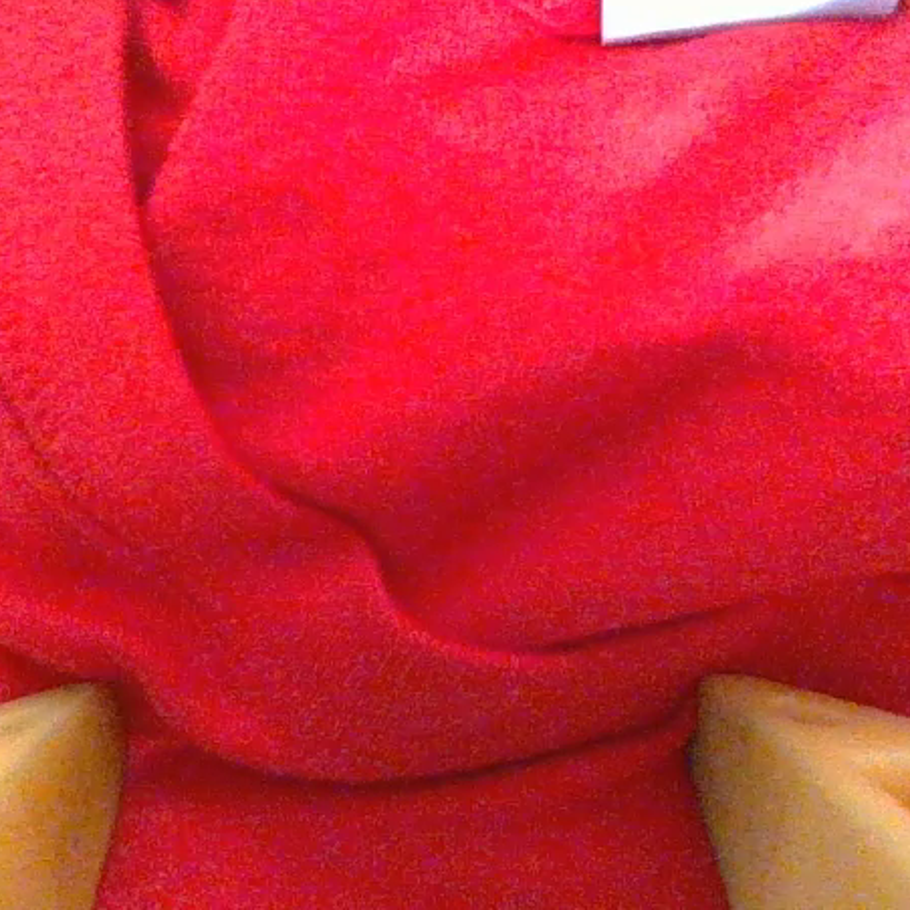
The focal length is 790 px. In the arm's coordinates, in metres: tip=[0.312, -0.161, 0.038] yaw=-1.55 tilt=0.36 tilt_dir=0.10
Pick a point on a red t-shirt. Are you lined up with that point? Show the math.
Red t-shirt: pixel (333, 356)
Spot straight below the gripper: (403, 714)
Offset right in the picture: about -0.006 m
Offset up in the picture: about 0.043 m
Picture right, in the arm's axes = (cos(yaw), sin(yaw)) = (cos(-1.55), sin(-1.55)) = (0.021, -1.000)
Picture up, in the arm's axes = (-sin(yaw), cos(yaw)) = (1.000, 0.021)
Move = offset right * picture right + offset up * picture up = -0.006 * (0.021, -1.000) + 0.043 * (1.000, 0.021) = (0.043, 0.007) m
Goal = tip + move = (0.312, -0.161) + (0.043, 0.007) = (0.355, -0.154) m
Length of the move = sqrt(0.043^2 + 0.007^2) = 0.044 m
Lined up (within 0.02 m)? 0.044 >= 0.02, so no
